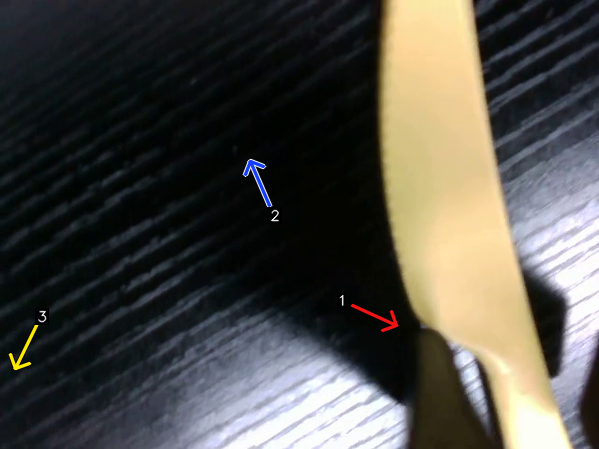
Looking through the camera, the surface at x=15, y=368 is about 11 centimeters away.
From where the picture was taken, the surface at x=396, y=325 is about 12 centimeters away.
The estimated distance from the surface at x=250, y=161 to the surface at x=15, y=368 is 6 centimeters.
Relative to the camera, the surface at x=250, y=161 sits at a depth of 10 centimeters.
